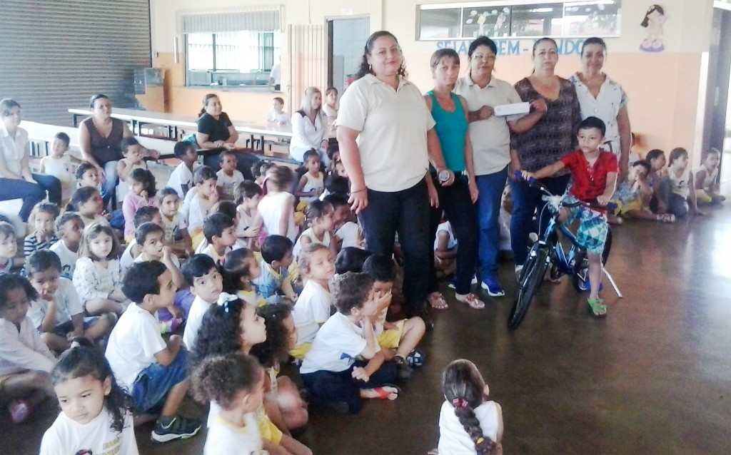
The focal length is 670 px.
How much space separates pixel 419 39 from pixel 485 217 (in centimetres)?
623

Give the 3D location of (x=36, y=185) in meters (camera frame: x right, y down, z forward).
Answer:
(-2.62, -0.34, 5.35)

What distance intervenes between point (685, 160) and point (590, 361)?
4219 millimetres

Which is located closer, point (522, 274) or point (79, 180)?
point (522, 274)

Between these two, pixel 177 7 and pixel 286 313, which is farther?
pixel 177 7

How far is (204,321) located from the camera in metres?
2.30

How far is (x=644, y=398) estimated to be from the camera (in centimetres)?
292

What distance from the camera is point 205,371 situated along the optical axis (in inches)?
75.0

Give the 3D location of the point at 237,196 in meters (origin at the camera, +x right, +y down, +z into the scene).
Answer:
(-0.88, -0.21, 4.62)

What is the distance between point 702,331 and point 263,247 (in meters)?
2.45

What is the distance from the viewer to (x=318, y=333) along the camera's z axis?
280cm

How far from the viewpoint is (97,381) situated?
1.95 metres

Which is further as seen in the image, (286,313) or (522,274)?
(522,274)

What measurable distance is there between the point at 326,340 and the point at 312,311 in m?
0.26

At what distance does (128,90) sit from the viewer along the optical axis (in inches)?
527

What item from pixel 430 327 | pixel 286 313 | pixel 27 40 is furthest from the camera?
pixel 27 40

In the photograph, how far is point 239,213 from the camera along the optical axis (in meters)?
4.43

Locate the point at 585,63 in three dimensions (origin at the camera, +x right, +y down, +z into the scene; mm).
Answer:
(1330, -993, 4074)

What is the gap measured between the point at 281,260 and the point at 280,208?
73 cm

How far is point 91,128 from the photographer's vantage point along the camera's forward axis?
576 cm

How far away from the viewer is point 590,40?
13.1 feet

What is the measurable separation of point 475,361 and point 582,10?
6.15 metres

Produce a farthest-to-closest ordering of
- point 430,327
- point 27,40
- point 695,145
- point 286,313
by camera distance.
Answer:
point 27,40, point 695,145, point 430,327, point 286,313
